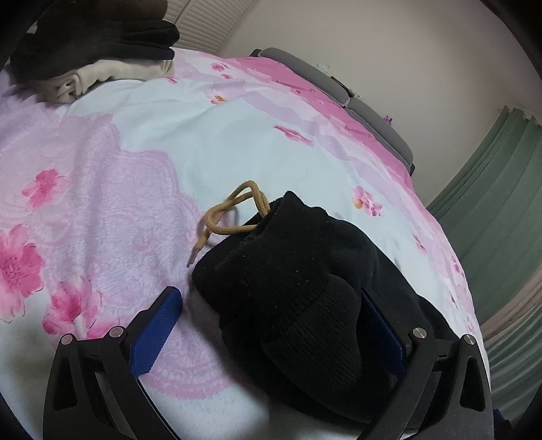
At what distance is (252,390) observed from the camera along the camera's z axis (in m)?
0.079

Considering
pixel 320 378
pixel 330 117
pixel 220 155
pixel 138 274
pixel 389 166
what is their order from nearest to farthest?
1. pixel 320 378
2. pixel 138 274
3. pixel 220 155
4. pixel 330 117
5. pixel 389 166

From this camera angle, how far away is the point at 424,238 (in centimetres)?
46.8

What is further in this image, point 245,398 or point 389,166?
point 389,166

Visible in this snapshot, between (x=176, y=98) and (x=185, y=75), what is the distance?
0.166 metres

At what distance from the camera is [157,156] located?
0.464 feet

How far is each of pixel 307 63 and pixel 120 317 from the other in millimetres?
2100

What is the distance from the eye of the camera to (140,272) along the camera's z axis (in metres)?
0.087

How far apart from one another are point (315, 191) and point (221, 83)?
336mm

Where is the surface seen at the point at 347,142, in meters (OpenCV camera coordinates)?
(0.237, -0.259, 0.550)

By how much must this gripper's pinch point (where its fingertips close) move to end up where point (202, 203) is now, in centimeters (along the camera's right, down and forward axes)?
(-4.5, -5.3, 0.9)

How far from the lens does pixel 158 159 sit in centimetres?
14.0

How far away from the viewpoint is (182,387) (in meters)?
0.064

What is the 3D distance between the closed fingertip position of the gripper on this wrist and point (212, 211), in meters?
0.060

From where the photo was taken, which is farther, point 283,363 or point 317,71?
point 317,71

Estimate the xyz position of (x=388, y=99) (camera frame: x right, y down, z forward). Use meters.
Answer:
(1.219, -1.322, 1.535)

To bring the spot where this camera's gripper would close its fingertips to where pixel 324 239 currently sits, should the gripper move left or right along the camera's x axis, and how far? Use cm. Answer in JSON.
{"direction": "right", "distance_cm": 3.0}

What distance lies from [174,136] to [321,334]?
0.192 metres

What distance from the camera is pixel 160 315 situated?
71mm

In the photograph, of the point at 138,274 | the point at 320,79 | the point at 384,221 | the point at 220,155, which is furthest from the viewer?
the point at 320,79

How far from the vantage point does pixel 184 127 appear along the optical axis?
0.605ft

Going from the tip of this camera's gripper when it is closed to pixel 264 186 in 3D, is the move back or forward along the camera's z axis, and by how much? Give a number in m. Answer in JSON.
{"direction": "forward", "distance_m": 0.056}

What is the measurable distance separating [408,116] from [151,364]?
8.061 ft

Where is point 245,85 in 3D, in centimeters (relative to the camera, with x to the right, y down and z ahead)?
(-5.5, -35.8, 42.5)

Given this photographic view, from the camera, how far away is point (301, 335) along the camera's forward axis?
6.9cm

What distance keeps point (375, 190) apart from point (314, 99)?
1039 millimetres

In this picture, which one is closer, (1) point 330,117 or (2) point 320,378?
(2) point 320,378
